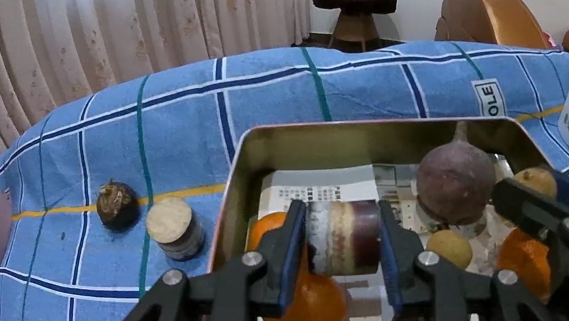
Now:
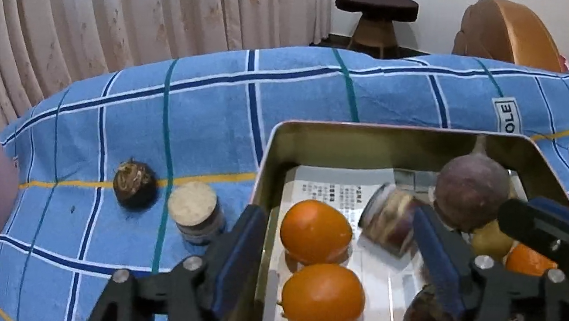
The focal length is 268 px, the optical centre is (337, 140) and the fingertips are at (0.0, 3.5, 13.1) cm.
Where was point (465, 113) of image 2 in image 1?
[443, 100]
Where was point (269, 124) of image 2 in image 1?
[240, 132]
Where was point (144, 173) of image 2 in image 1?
[124, 193]
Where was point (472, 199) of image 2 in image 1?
[455, 190]
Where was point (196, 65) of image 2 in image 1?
[166, 79]
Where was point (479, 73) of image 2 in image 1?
[456, 57]
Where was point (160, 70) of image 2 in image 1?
[133, 88]
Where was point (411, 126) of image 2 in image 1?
[386, 119]
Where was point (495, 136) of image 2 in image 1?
[477, 120]
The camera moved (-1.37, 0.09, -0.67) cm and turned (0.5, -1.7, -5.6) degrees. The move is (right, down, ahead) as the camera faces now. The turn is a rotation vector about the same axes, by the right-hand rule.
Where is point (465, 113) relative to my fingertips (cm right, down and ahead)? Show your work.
In image 1: (443, 100)
Lens distortion: too large to triangulate
Depth by eye ≈ 21.7 cm
Right of the camera ≈ 11.3 cm
Down from the camera ≈ -2.4 cm
From the fingertips = (right, down, depth) − fingertips = (11.3, -2.4, 21.7) − (0.0, 3.5, 13.1) = (11.3, -5.9, 8.6) cm
Between the fingers? no
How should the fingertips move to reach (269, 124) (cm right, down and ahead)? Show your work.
In image 1: (240, 132)
Lens distortion: too large to triangulate
Depth by eye ≈ 20.1 cm
Right of the camera = (x − centre x) × depth / focal length = (269 − 337) × 20.1 / 268 = -5.1 cm
Down from the camera = (y − centre y) × depth / focal length = (124 − 140) × 20.1 / 268 = -1.2 cm
From the fingertips = (right, down, depth) − fingertips = (-5.1, -1.2, 20.1) − (0.0, 3.5, 13.1) = (-5.1, -4.7, 7.0) cm
Between the fingers? no
